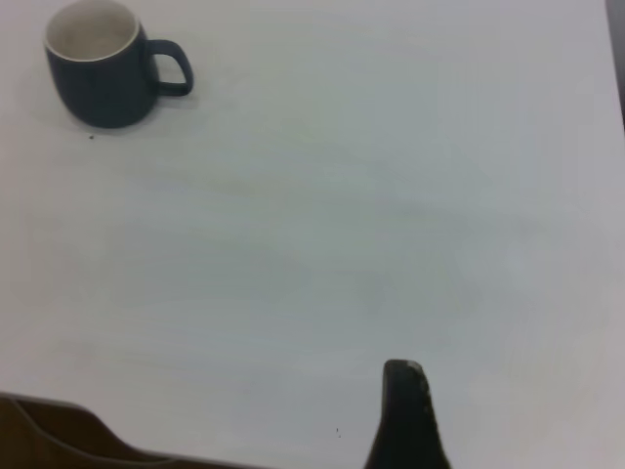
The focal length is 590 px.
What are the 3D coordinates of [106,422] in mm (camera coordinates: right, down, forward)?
(-151, 138, 452)

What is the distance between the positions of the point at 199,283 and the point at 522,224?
29.4cm

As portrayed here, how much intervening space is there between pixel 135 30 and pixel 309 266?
0.247 metres

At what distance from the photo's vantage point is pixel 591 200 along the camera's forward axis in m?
0.555

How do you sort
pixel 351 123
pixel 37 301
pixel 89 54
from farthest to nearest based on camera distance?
pixel 351 123, pixel 89 54, pixel 37 301

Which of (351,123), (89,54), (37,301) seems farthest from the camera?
(351,123)

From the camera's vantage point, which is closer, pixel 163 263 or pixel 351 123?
pixel 163 263

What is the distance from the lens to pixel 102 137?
22.56 inches

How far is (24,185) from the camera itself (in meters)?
0.546

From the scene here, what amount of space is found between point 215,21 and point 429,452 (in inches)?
24.79

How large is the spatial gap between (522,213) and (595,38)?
24.9 cm

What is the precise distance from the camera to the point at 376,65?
625 mm

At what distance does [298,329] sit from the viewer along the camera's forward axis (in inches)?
19.27

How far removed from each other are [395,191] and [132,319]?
260mm

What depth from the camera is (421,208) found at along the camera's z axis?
546 mm

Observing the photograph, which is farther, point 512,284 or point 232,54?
point 232,54

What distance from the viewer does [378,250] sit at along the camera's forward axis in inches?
20.68

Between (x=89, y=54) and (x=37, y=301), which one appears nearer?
(x=37, y=301)

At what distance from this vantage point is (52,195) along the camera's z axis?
1.777 ft

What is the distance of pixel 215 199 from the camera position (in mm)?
545

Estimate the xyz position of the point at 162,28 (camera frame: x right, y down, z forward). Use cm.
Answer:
(-15.5, -22.6, 64.1)

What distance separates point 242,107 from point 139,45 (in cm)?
11.9

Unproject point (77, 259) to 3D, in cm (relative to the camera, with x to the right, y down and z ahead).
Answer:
(-19.7, 1.7, 51.3)
